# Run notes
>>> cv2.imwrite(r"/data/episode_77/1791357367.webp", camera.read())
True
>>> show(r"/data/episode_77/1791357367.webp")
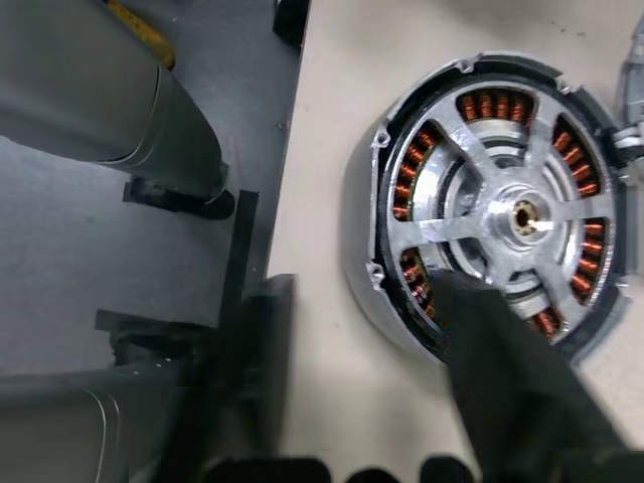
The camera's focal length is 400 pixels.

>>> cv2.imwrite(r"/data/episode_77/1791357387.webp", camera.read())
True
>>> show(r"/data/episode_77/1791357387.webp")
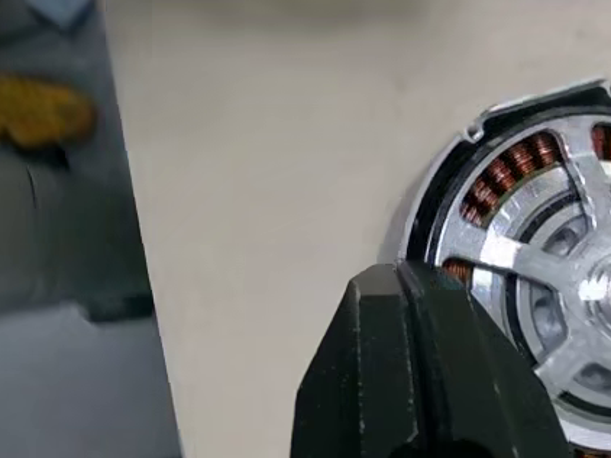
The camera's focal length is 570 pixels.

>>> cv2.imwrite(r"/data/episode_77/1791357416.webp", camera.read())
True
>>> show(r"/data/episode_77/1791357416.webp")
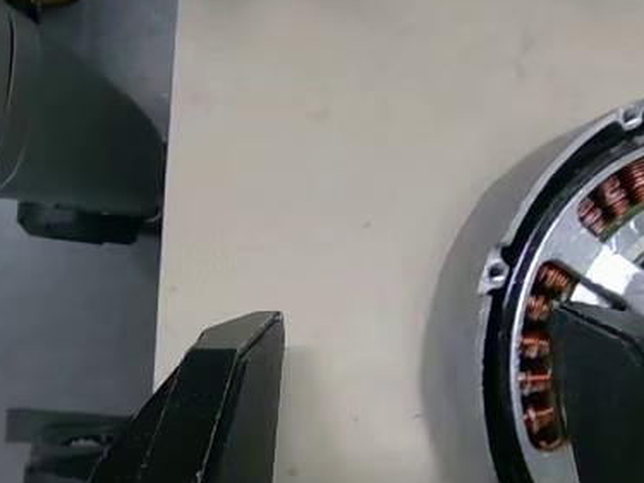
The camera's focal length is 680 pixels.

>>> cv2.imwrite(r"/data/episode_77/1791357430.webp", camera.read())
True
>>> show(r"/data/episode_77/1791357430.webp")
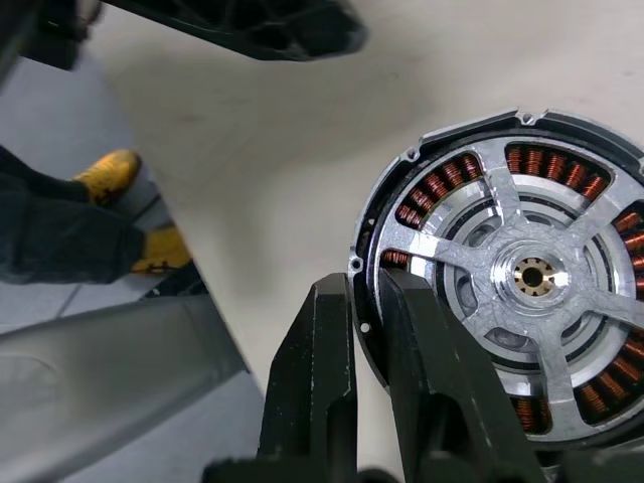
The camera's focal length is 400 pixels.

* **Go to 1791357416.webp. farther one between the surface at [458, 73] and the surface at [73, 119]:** The surface at [73, 119]
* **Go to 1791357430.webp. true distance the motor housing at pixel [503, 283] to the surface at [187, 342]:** 25 centimetres
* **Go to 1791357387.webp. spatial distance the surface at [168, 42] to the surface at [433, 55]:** 7 centimetres
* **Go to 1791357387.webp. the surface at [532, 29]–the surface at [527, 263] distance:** 7 centimetres
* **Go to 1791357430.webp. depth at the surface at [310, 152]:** 14 centimetres
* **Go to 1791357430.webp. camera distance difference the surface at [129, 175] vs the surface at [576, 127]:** 79 centimetres
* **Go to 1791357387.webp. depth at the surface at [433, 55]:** 14 centimetres
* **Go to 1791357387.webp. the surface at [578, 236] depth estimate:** 12 centimetres
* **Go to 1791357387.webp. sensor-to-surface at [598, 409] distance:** 11 centimetres
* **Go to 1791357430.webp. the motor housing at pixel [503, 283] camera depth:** 9 centimetres
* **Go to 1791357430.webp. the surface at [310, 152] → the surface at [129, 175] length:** 86 centimetres
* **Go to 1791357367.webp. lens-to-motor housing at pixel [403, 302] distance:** 12 centimetres
